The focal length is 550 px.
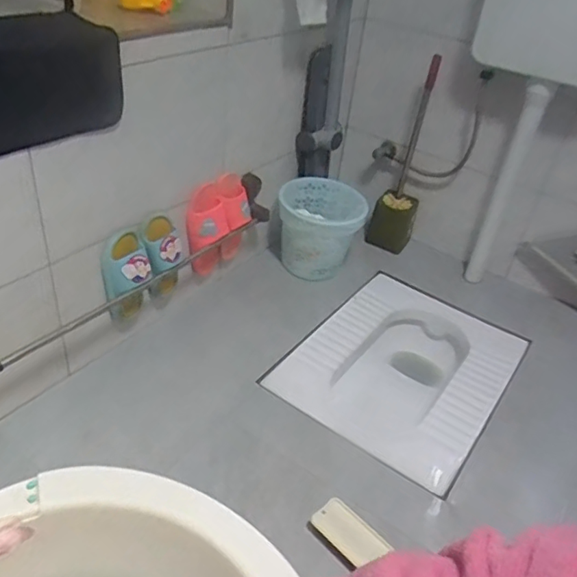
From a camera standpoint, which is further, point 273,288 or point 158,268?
point 273,288

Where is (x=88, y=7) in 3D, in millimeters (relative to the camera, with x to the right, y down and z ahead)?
(-385, -542, 1051)

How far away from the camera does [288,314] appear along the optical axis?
1.368 metres

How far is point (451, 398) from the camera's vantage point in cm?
118.7

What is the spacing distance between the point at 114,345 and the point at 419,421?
66.0cm

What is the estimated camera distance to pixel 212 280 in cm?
133.1

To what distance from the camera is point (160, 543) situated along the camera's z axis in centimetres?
67.8

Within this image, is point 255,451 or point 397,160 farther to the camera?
point 397,160

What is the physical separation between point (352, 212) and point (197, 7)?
0.622 metres

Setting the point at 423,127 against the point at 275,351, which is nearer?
the point at 275,351

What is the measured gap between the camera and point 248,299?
1.349m

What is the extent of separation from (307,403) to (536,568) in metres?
0.865

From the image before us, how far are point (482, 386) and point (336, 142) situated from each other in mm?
743

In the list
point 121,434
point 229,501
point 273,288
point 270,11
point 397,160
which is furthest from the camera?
point 397,160

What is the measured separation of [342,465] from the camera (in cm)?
99.3

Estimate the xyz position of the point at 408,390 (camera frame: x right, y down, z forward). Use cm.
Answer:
(28.9, 24.6, 131.6)

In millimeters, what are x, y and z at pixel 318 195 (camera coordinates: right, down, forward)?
(84, -256, 1506)

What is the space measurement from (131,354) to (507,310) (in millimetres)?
938

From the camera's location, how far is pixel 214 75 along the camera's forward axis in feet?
3.782

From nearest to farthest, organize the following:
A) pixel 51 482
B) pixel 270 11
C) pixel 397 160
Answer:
pixel 51 482 → pixel 270 11 → pixel 397 160

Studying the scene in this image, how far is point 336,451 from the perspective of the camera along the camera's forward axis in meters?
1.015

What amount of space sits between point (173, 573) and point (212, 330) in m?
0.651

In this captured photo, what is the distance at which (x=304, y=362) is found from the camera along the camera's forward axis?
1204 millimetres
